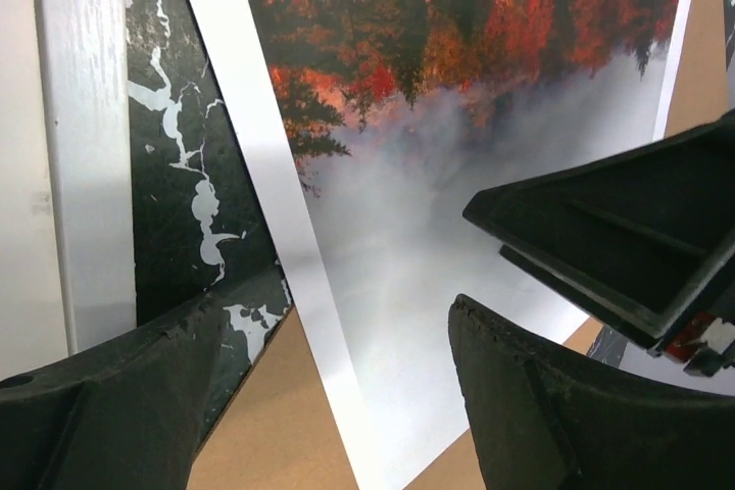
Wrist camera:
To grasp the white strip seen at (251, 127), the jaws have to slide left.
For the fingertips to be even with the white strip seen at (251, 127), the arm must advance 1.4 inches.
